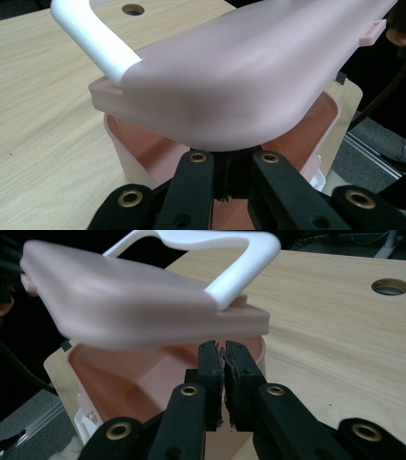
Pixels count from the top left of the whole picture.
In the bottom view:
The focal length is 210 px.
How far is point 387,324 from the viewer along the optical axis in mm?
307

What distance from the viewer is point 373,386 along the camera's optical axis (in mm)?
256

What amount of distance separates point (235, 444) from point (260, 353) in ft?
0.380

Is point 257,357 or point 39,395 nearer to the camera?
point 257,357

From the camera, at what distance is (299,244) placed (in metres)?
1.661

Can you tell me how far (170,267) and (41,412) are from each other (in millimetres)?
1210

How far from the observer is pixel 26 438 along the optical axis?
1.141m

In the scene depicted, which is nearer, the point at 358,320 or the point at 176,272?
the point at 358,320

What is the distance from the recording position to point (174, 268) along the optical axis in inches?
25.24

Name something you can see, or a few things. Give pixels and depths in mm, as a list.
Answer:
- table (335,326): 331 mm

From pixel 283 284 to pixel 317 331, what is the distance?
0.146 metres

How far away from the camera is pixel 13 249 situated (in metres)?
0.226

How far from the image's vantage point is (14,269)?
219mm

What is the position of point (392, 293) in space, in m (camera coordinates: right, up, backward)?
(0.320, 0.086, -0.348)

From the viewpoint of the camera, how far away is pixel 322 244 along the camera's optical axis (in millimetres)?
1582

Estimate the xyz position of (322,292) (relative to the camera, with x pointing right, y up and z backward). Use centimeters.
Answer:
(22.4, 9.7, -38.8)

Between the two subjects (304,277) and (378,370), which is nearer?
(378,370)

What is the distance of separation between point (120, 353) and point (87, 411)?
13.7 centimetres
